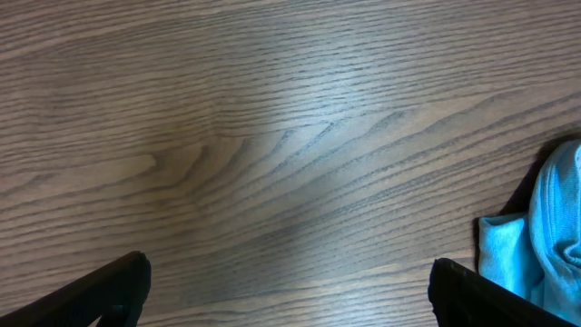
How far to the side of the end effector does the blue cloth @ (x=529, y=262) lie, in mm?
189 to the right

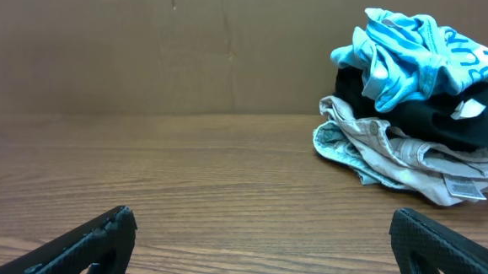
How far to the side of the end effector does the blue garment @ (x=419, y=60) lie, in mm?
181 to the right

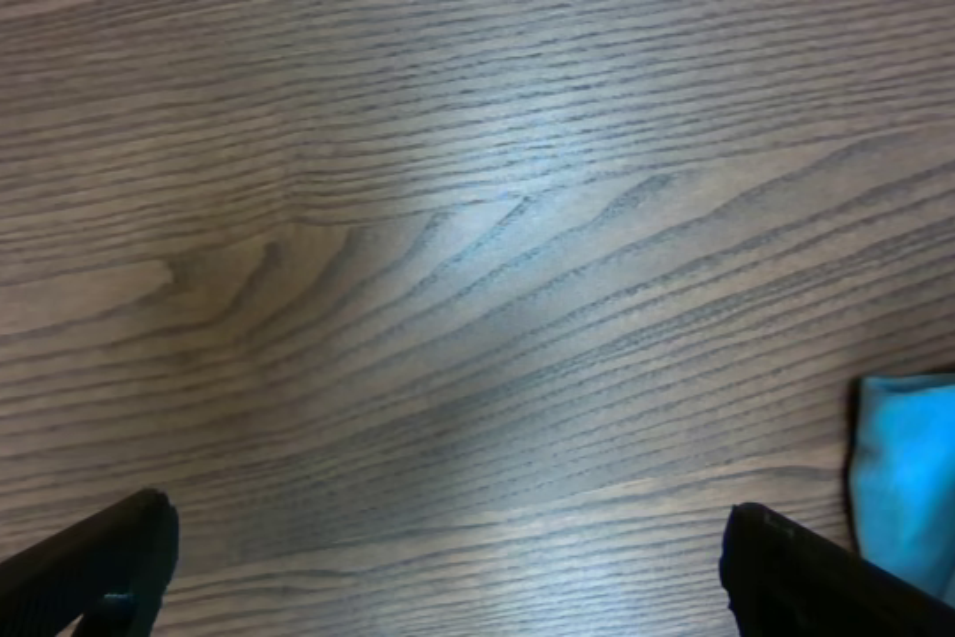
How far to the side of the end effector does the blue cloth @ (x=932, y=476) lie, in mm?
189 to the right

